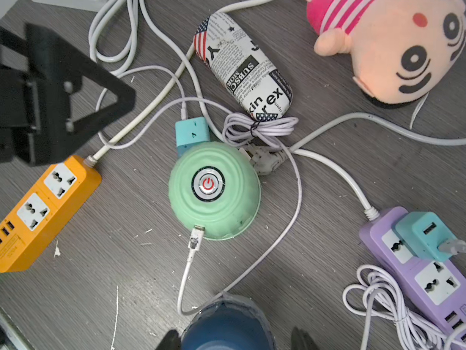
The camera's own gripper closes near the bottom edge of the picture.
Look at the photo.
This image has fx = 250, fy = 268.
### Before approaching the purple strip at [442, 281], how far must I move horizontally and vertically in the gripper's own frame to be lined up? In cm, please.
The gripper should go 20.9 cm right and 10.4 cm down.

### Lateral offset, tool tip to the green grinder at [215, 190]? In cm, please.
2.3 cm left.

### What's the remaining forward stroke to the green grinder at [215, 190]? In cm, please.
About 13.1 cm along the axis.

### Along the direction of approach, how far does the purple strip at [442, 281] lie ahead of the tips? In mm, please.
Approx. 139 mm.

